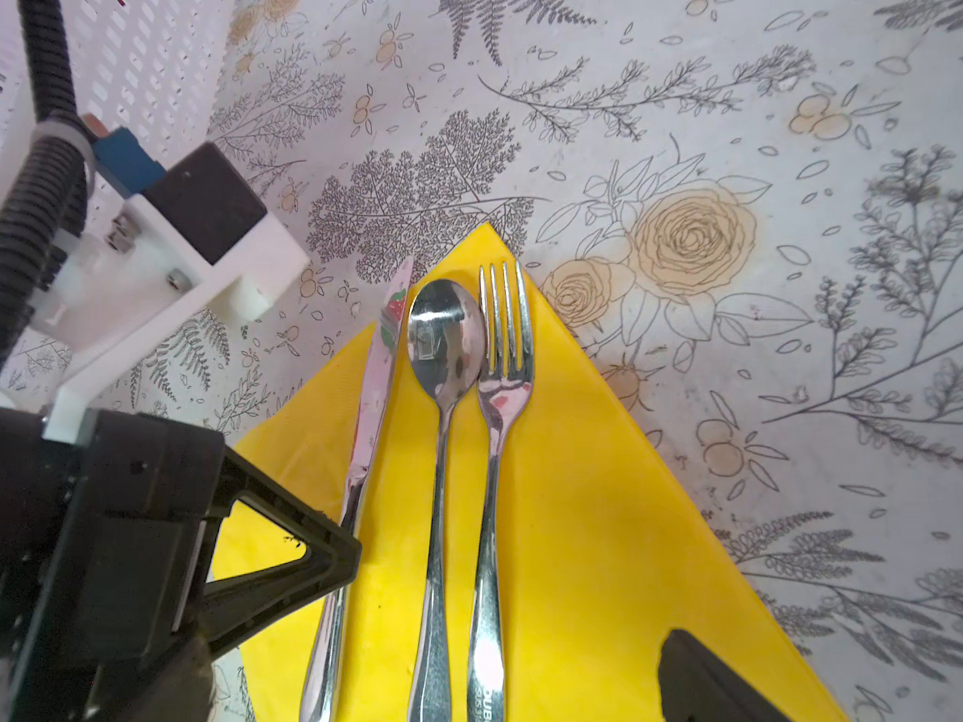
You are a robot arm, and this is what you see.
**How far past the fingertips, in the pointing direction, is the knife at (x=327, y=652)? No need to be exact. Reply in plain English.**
The knife at (x=327, y=652): 6 centimetres.

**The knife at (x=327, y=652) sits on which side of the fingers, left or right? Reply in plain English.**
Left, no doubt.

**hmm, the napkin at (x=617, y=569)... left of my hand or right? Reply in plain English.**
From what I can see, right.

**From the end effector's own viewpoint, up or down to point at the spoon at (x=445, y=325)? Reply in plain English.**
It has to go up to point at the spoon at (x=445, y=325).

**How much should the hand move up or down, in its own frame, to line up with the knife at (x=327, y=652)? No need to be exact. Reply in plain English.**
The up/down offset of the knife at (x=327, y=652) from the tool axis, in gripper coordinates, is 8 centimetres down.

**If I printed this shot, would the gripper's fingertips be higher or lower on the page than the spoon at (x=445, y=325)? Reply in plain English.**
In the shot, the gripper's fingertips appear lower than the spoon at (x=445, y=325).

